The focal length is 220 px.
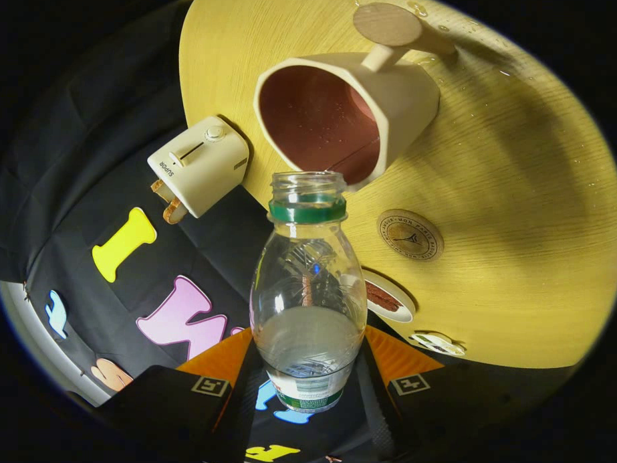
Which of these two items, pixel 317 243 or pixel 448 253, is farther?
pixel 448 253

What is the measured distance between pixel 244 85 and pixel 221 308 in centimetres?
63.5

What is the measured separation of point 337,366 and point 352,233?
0.319 m

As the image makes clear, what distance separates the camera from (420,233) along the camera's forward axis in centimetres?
24.9

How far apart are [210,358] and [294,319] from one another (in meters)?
0.055

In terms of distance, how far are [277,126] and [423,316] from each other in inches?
20.66

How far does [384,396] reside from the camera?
0.057 m

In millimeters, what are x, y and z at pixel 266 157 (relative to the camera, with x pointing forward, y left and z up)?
(386, 79, 160)

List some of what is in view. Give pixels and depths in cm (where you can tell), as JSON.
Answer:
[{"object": "round printed coaster", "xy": [411, 235], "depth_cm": 26.4}, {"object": "cream toaster", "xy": [200, 164], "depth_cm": 31.6}, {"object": "small white dish", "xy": [389, 299], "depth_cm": 37.9}, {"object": "round yellow wooden table", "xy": [514, 210]}, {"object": "beige cup", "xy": [407, 103], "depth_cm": 7.8}, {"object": "stem", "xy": [389, 23]}]

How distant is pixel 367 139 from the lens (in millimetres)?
145

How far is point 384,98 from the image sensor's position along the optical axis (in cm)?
6.8

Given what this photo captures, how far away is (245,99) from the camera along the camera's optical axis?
0.256 m

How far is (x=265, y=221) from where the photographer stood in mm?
676

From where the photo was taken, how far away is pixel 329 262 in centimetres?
8.7

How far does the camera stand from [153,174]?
664 mm

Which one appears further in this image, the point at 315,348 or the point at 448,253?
the point at 448,253

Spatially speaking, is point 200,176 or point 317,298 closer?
point 317,298

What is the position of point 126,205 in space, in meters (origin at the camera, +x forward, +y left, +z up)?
(0.617, 0.696, 0.125)
